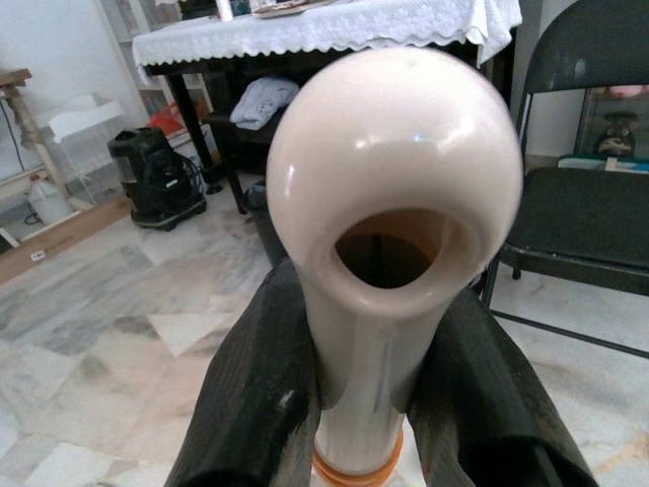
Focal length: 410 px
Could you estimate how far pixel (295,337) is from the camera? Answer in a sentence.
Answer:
The camera is separated from pixel (295,337) by 2.7 in.
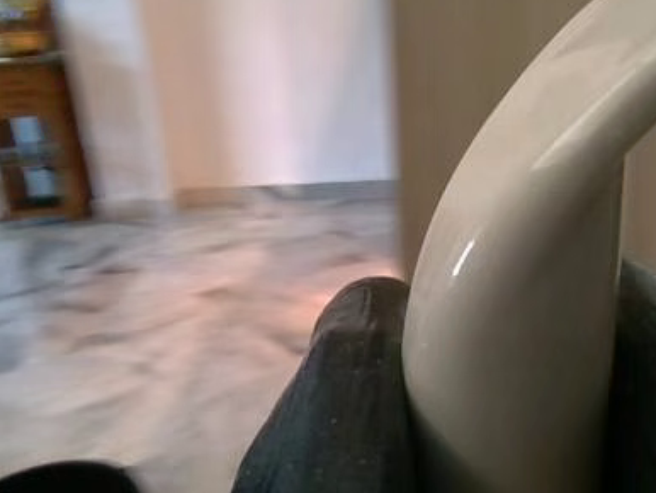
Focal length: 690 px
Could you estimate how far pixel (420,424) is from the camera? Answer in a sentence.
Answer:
The camera is separated from pixel (420,424) by 2.5 in.
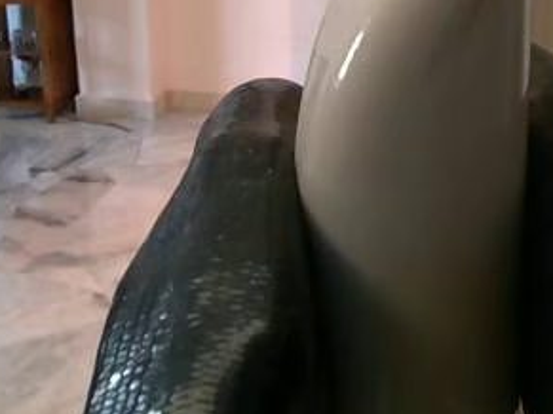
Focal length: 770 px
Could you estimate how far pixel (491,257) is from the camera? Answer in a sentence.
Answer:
The camera is separated from pixel (491,257) by 2.6 in.
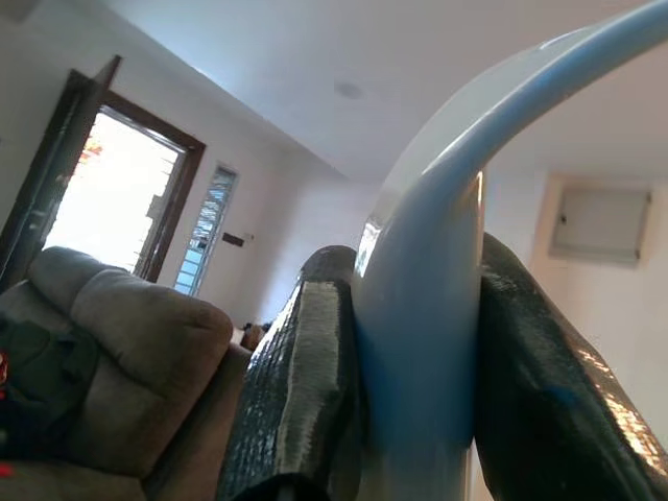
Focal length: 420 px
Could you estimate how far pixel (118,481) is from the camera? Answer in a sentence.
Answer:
The camera is separated from pixel (118,481) by 33.1 in.
